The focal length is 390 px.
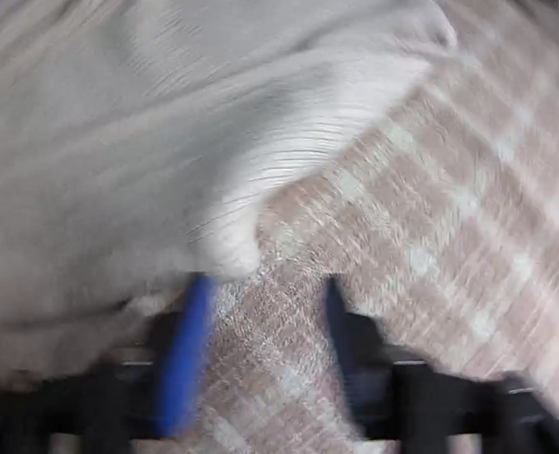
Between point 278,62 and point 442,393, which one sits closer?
point 442,393

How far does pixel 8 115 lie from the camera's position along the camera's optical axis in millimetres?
180

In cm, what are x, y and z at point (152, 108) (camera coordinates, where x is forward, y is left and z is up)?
(18.8, 6.7, 6.2)

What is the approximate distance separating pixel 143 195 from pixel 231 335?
7.7 centimetres

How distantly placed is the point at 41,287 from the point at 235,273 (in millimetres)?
96

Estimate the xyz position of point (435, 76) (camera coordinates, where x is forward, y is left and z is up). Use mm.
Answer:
(208, -97, 89)

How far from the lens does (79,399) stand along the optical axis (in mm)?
66

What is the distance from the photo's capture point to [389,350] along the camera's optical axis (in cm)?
8.6

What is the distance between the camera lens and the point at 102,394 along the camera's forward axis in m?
0.068

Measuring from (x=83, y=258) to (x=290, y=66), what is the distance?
0.482 feet

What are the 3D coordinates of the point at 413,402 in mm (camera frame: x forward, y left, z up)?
(67, -26, -35)

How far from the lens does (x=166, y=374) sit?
77 millimetres

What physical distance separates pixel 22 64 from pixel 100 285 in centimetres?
15.4

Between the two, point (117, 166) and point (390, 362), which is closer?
point (390, 362)

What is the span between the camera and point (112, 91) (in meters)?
0.189

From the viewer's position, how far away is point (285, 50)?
20.0 centimetres

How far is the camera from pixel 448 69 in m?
0.210

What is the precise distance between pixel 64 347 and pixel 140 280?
0.169 ft

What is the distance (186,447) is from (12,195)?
156 millimetres

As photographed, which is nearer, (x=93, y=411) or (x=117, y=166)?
(x=93, y=411)

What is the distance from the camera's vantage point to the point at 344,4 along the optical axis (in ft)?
0.691
